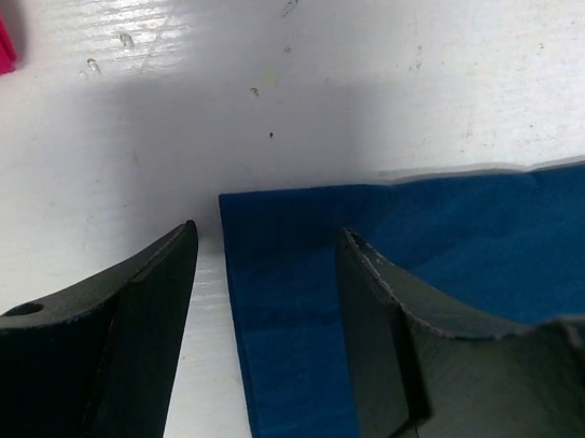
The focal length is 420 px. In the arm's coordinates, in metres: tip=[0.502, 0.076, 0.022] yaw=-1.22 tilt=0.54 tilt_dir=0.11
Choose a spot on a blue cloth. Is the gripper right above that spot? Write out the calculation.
Blue cloth: pixel (528, 246)
Spot straight below the gripper: (263, 226)
Error right in the picture ≈ 0.108 m
Error up in the picture ≈ -0.014 m
Picture right, in the arm's axes = (cos(yaw), sin(yaw)) = (cos(-1.22), sin(-1.22)) = (0.344, -0.939)
Picture up, in the arm's axes = (-sin(yaw), cos(yaw)) = (0.939, 0.344)
Move = error right * picture right + error up * picture up = 0.108 * (0.344, -0.939) + (-0.014) * (0.939, 0.344) = (0.024, -0.106) m
Target = tip + move = (0.502, 0.076) + (0.024, -0.106) = (0.526, -0.030) m
Length of the move = sqrt(0.024^2 + (-0.106)^2) = 0.109 m
Lined up (within 0.02 m)? 0.109 >= 0.02, so no
